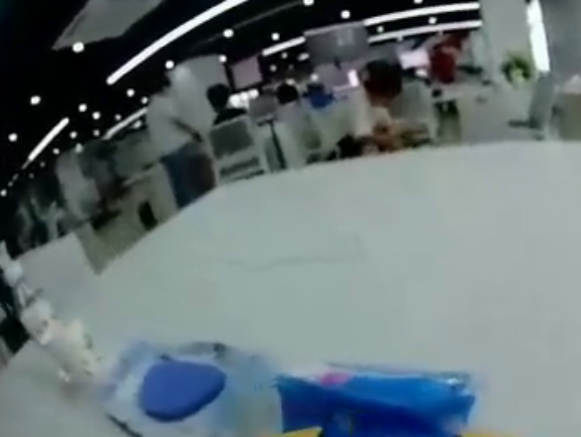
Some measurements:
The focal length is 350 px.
> What depth would a depth sensor at the camera report for the blue bag at pixel (x=330, y=412)? A rough figure will do. Write numbers in words.
Twenty centimetres
> Please tell me the depth of the spot at (x=167, y=69) as seen from the camera. A rough figure will do. Write numbers in words.
Five hundred forty-three centimetres
> how far away is the spot at (x=137, y=314) from the blue bag at pixel (x=330, y=412)
A rough figure will do. Write numbers in words.
Forty-three centimetres
> Distance, the spot at (x=222, y=149) to the spot at (x=450, y=379)? A rough figure will do. Write numbers in words.
Two hundred ninety-six centimetres
> What's the depth to the spot at (x=170, y=147)? A rough figure will do. Write numbers in words.
Three hundred sixty-eight centimetres
> Which is at less depth: the spot at (x=222, y=149) or the spot at (x=531, y=100)?
The spot at (x=531, y=100)
